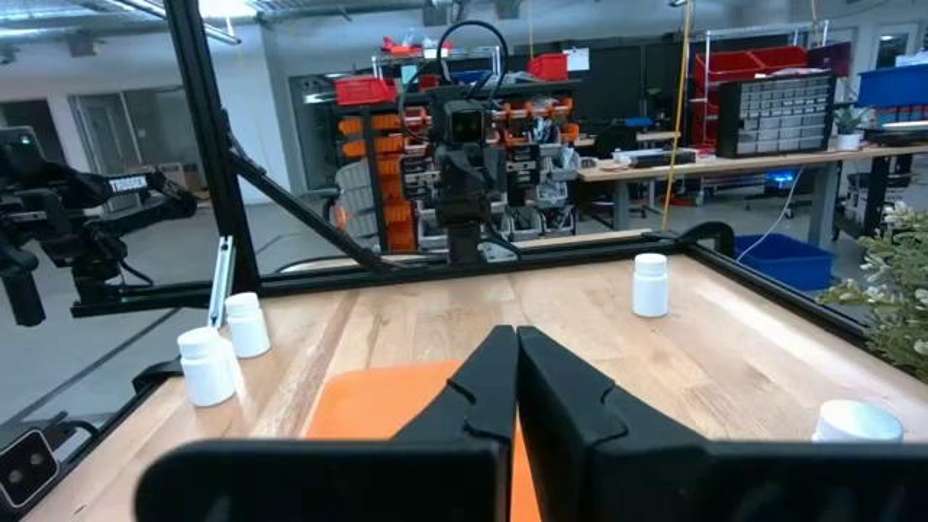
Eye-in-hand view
(1) Viewed upside down, would the plant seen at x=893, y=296 look higher in the photo than the white bottle cap seen at x=856, y=421?
(A) no
(B) yes
Solution: (A) no
(2) If the gripper moved sideways into the plant, which side of the gripper, left or right, would lead into the contact, as the camera sees it?
(A) right
(B) left
Solution: (A) right
